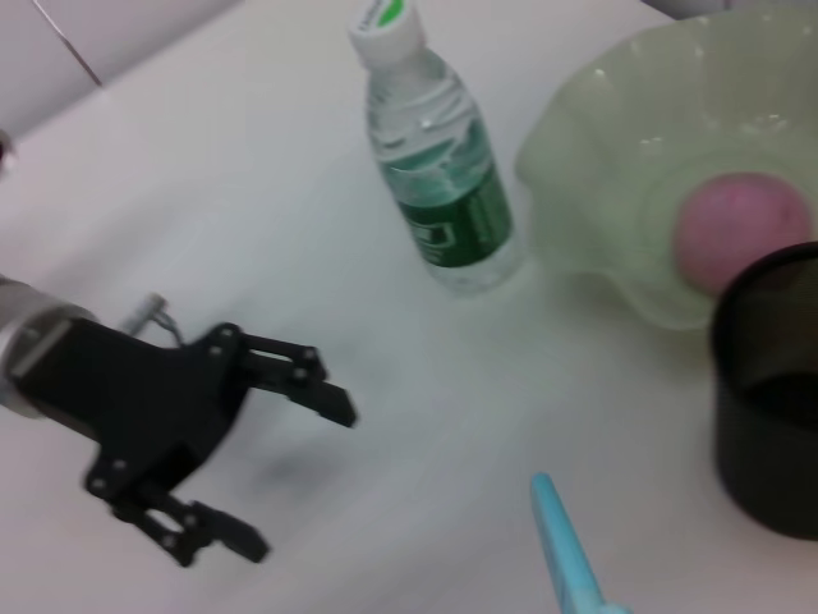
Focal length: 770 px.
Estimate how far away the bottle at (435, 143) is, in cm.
39.5
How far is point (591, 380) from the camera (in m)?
0.410
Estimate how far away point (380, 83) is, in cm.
36.7
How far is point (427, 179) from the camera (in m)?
0.392
